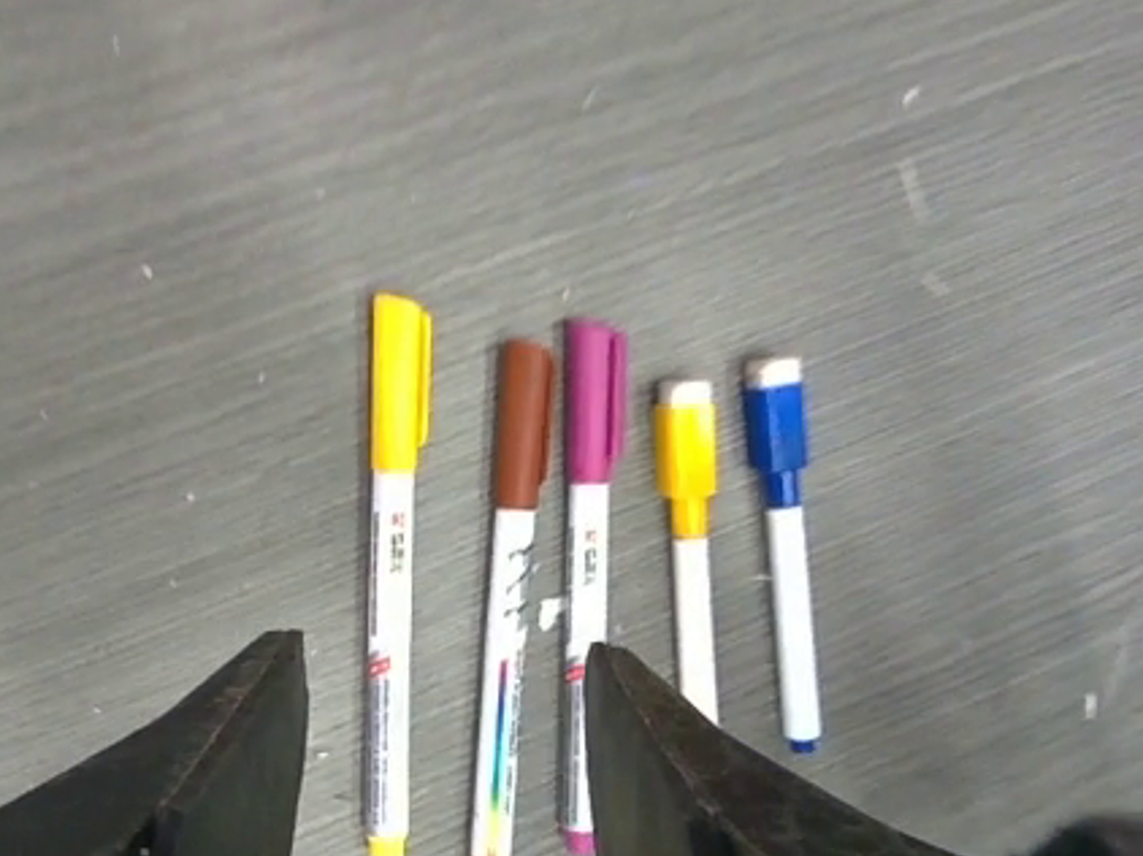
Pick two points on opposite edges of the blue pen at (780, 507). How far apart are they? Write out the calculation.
Actual size ≈ 11.0 cm
Edges: (769, 358), (800, 752)
Size in pixels = sqrt((800 - 769)^2 + (752 - 358)^2) = 395 px
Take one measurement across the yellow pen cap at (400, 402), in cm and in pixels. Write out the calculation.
Actual size ≈ 4.1 cm
Edges: (400, 296), (400, 469)
Size in pixels = 469 - 296 = 173 px
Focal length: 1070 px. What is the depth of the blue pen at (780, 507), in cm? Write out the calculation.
Depth = focal length * actual size / size in pixels = 1070 * 11.0 / 395 = 29.8 cm
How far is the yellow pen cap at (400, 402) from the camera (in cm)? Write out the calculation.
Depth = focal length * actual size / size in pixels = 1070 * 4.1 / 173 = 25.4 cm
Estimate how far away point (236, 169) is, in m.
0.247
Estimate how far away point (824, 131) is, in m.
0.283
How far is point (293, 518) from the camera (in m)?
0.261
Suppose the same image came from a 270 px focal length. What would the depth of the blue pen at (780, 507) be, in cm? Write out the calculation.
Depth = focal length * actual size / size in pixels = 270 * 11.0 / 395 = 7.5 cm
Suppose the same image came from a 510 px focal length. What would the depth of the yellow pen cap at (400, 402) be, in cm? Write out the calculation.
Depth = focal length * actual size / size in pixels = 510 * 4.1 / 173 = 12.1 cm
